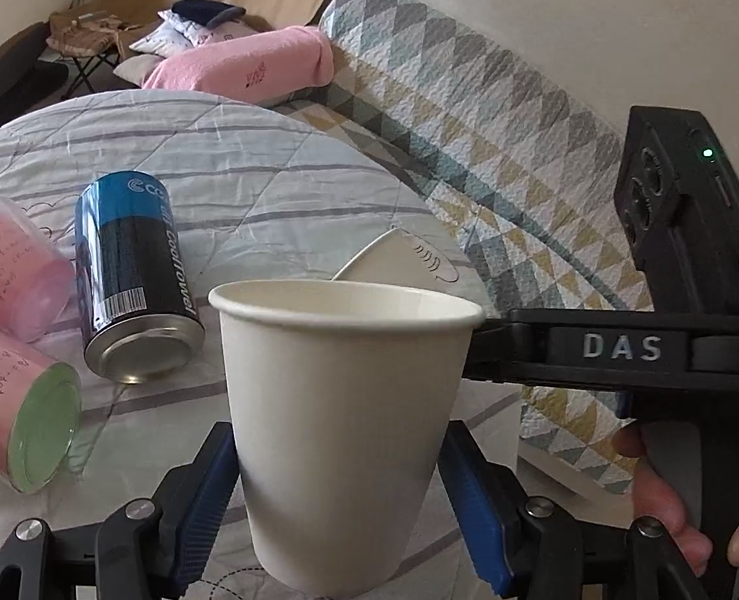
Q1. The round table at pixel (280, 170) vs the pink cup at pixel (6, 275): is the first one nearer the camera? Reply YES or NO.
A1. NO

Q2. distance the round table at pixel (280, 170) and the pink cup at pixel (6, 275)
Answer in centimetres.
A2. about 24.7cm

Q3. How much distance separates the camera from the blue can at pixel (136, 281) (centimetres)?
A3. about 16.4cm

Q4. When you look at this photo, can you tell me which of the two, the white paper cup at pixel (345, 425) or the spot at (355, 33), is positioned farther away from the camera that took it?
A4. the spot at (355, 33)

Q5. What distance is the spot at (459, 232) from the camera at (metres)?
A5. about 1.027m

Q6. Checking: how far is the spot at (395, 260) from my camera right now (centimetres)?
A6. about 23.1cm

